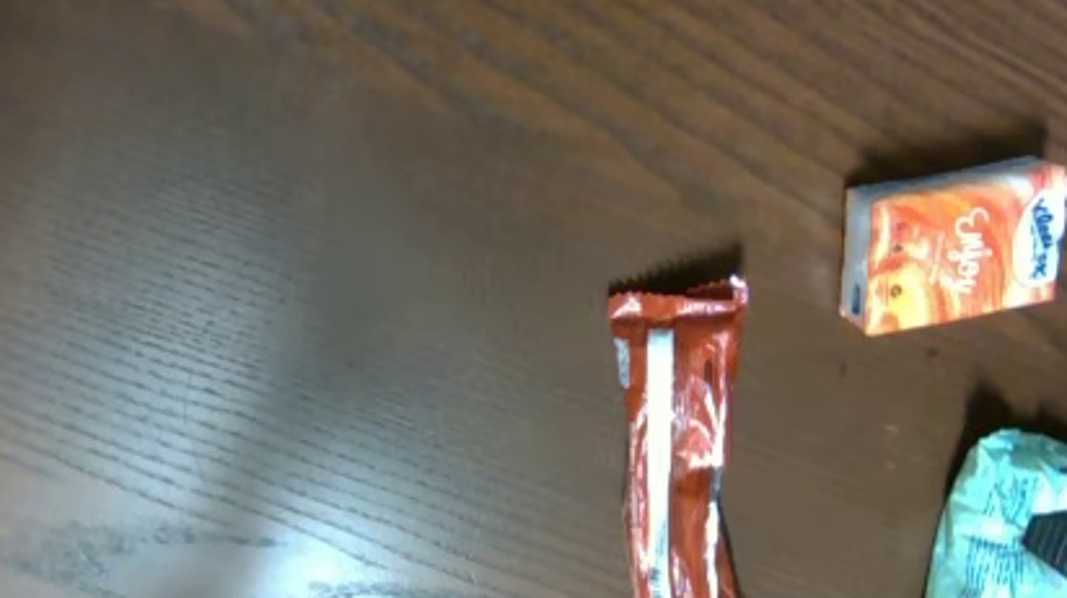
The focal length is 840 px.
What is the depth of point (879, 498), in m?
0.369
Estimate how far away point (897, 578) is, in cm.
38.6
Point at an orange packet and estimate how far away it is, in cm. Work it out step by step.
Pixel: (949, 236)
Opposite edges: (845, 264), (1062, 227)
Size in pixels = sqrt((1062 - 845)^2 + (264 - 227)^2) = 220 px
Physical size: about 7.5 cm
Distance from the camera = focal length * physical size / size in pixels = 840 * 7.5 / 220 = 28.6 cm
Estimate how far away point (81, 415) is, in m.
0.320
